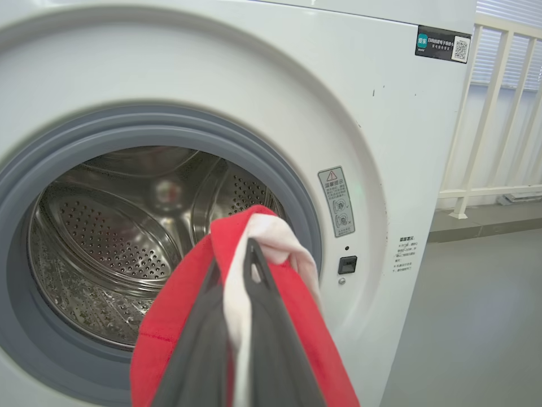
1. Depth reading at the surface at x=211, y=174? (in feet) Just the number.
1.7
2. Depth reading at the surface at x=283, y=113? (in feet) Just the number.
0.8
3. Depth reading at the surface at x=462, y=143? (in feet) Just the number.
4.2
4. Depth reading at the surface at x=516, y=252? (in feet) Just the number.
4.3
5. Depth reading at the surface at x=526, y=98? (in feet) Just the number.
4.2
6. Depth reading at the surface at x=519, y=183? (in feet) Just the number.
4.9
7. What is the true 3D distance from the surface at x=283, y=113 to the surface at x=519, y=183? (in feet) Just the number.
5.9
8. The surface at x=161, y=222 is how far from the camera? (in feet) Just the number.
1.7
